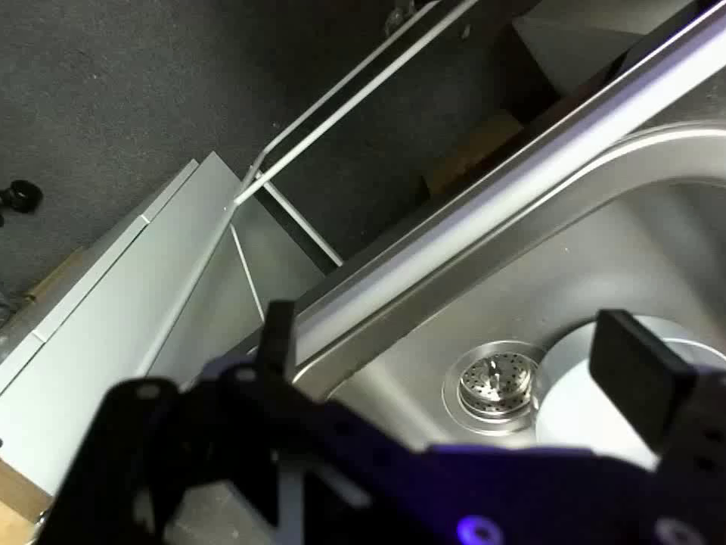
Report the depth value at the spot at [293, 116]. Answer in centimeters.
121.9 cm
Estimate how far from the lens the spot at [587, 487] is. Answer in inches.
3.6 in
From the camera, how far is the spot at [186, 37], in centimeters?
113.9 cm
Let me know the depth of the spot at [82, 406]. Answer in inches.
21.5 in
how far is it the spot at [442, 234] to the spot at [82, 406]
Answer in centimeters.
42.6 cm
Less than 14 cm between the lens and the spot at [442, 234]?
Nope
